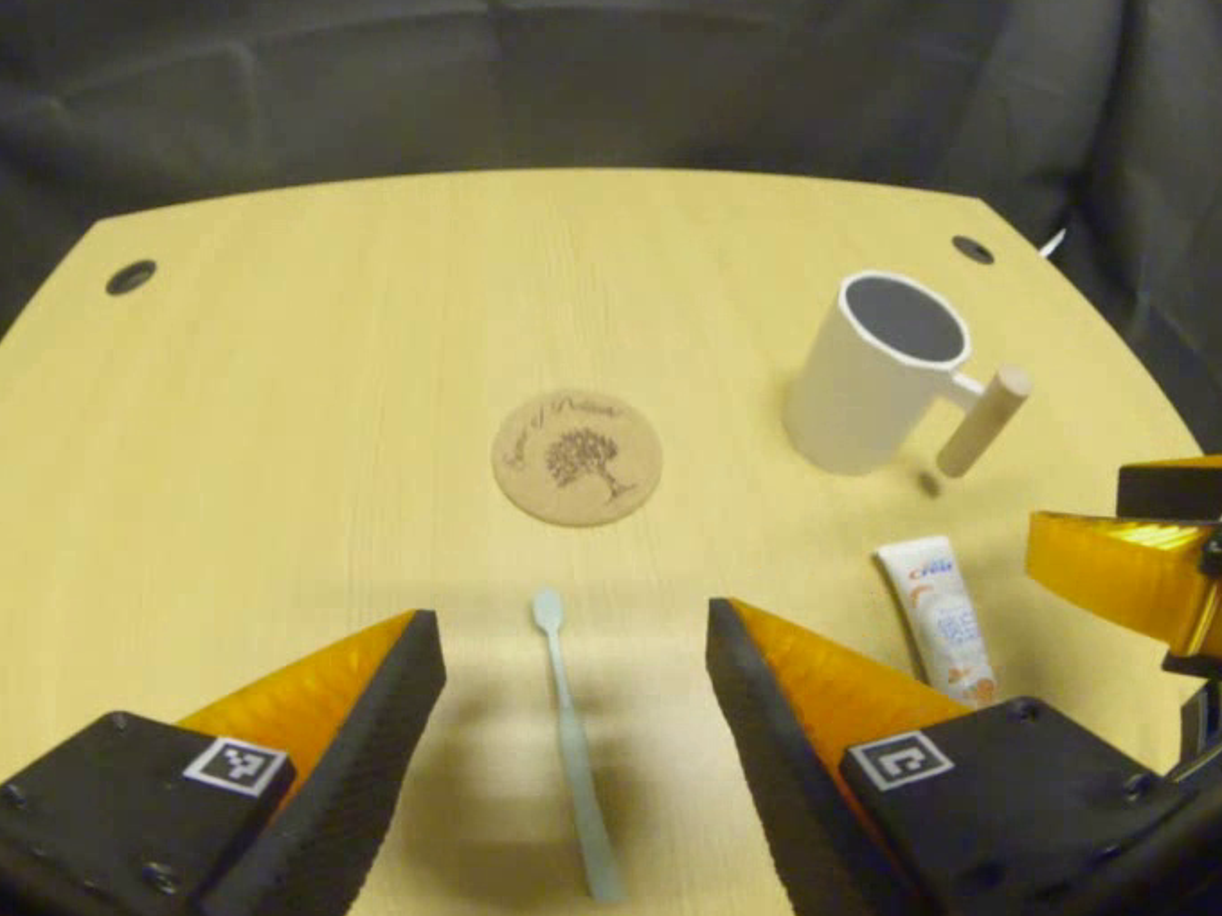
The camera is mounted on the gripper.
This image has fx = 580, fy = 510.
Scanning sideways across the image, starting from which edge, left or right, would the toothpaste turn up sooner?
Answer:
right
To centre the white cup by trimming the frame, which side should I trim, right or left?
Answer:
left
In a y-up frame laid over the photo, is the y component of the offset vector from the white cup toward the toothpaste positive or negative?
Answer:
negative
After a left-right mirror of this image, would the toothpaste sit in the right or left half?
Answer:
left
